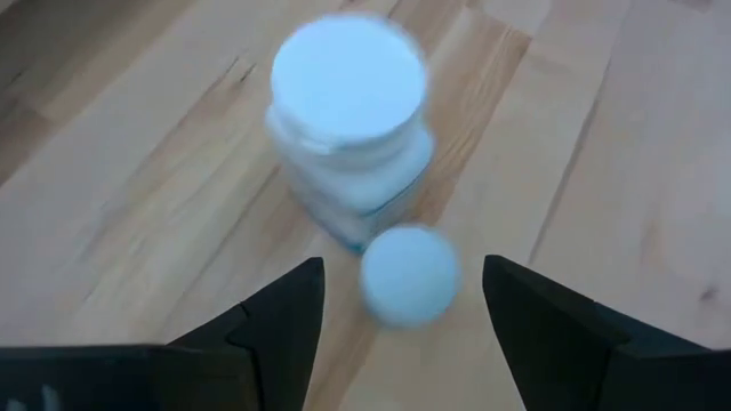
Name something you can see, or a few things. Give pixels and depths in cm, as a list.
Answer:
- white-capped bottle [347,126]: 8.6 cm

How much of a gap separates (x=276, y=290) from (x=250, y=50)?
160 millimetres

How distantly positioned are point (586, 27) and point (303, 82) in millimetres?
205

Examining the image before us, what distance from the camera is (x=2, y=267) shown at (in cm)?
15.1

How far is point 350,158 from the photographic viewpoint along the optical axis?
0.093m

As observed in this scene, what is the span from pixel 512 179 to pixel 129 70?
0.657ft

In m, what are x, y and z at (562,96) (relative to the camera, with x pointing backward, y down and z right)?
(-0.197, -0.060, 0.104)

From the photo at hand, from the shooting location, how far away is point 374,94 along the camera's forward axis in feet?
0.295

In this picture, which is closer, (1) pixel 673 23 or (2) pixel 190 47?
(2) pixel 190 47

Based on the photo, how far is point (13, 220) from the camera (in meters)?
0.158

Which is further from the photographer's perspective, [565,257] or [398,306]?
[565,257]

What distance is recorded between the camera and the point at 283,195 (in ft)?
0.554

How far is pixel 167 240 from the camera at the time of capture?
159mm

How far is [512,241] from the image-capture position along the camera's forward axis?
0.167 m

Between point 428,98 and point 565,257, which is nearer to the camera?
point 565,257

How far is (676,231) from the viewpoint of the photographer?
17.3 centimetres

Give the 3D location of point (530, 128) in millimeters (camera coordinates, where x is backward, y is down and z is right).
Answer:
(-189, -41, 83)

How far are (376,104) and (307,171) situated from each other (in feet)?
0.099
